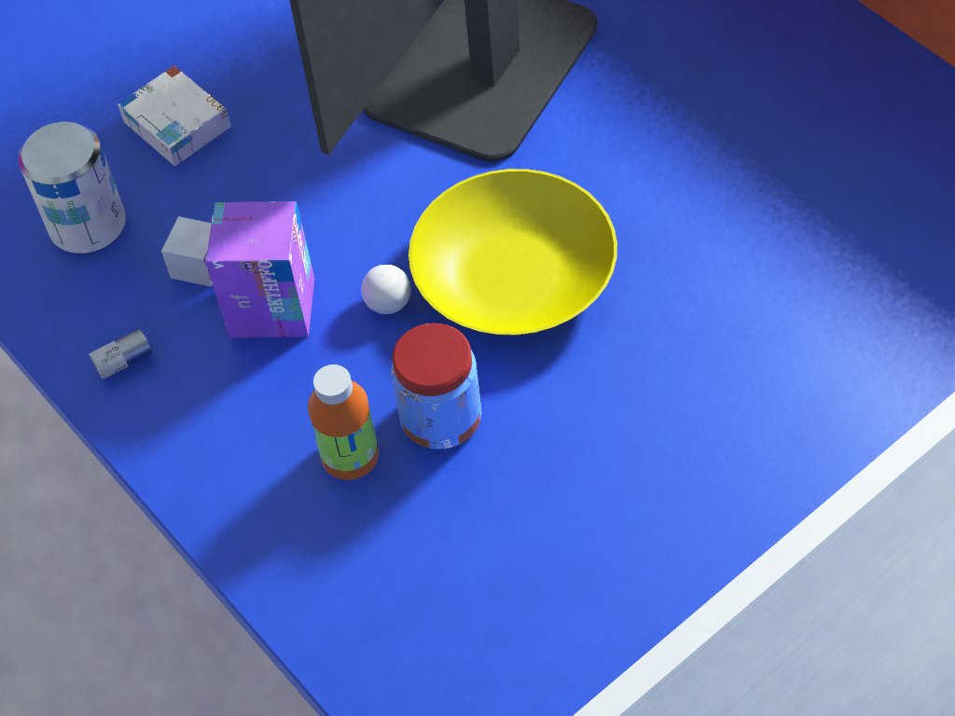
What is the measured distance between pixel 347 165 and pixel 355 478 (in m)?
0.350

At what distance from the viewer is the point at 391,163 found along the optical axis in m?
1.690

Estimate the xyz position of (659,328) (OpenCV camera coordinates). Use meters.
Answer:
(0.162, -0.026, 1.563)

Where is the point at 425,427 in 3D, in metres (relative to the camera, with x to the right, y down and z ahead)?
(-0.043, 0.058, 1.473)

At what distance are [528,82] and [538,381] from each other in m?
0.345

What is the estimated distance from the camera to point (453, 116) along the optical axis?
67.17 inches

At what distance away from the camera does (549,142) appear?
169.3 centimetres

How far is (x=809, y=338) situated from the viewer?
1.546 metres

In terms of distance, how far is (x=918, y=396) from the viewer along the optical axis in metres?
1.506

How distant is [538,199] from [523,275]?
79mm

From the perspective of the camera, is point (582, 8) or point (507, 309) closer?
point (507, 309)

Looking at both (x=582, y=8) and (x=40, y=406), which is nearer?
(x=582, y=8)

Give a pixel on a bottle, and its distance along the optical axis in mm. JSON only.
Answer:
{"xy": [342, 424], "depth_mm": 1427}

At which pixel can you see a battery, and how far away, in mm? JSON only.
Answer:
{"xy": [120, 353], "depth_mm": 1556}

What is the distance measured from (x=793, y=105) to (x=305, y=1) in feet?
1.801

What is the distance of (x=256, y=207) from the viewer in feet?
4.996

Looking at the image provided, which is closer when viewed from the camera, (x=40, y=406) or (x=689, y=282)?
(x=689, y=282)

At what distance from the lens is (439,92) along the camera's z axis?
5.657ft

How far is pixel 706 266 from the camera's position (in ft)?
5.242
